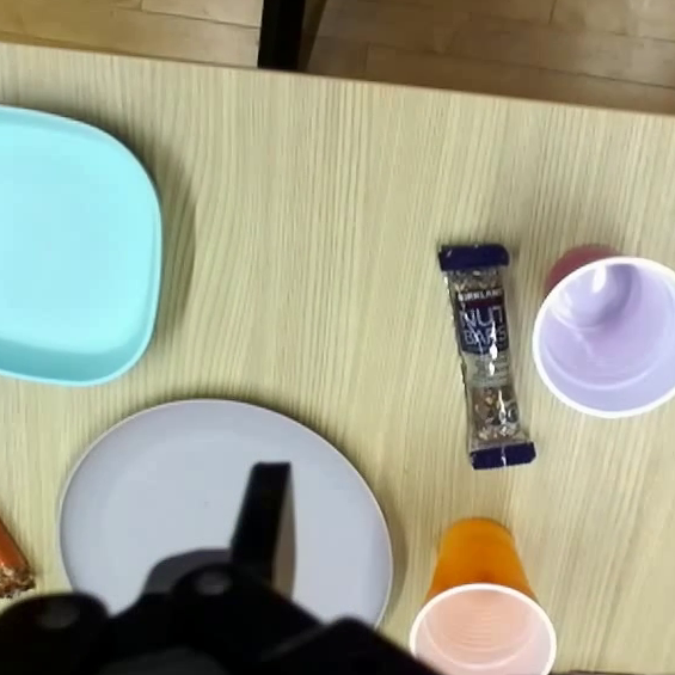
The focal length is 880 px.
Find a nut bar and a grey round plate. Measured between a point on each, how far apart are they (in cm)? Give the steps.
Nut bar: pixel (486, 356), depth ≈ 59.5 cm
Grey round plate: pixel (153, 486), depth ≈ 67.7 cm
Difference across the image ≈ 26.4 cm
Depth difference = 67.7 - 59.5 = 8.2 cm
Straight-line distance = √(difference across the image² + depth difference²) = √(26.4² + 8.2²) = 27.6 cm
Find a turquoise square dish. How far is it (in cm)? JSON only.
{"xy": [28, 244], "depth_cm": 62.2}
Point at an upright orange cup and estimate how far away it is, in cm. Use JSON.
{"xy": [476, 625], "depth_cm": 64.5}
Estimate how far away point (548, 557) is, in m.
0.662
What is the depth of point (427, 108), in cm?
56.7
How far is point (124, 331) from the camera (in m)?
0.635
